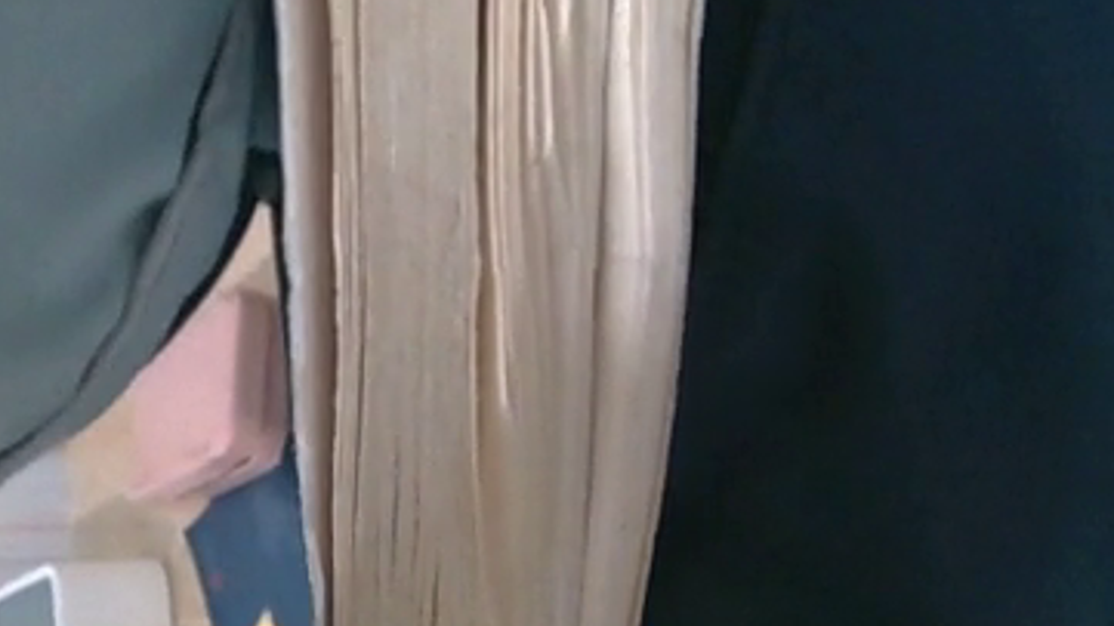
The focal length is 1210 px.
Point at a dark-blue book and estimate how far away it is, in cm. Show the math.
Position in the image: (473, 294)
Edge pixels: (296, 414), (670, 421)
Size in pixels = sqrt((670 - 296)**2 + (421 - 414)**2) = 374 px
Actual size ~ 1.8 cm
Depth = focal length * actual size / size in pixels = 1210 * 1.8 / 374 = 5.8 cm
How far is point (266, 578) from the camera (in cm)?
50.0
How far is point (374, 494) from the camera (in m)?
0.055
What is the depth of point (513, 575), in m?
0.057
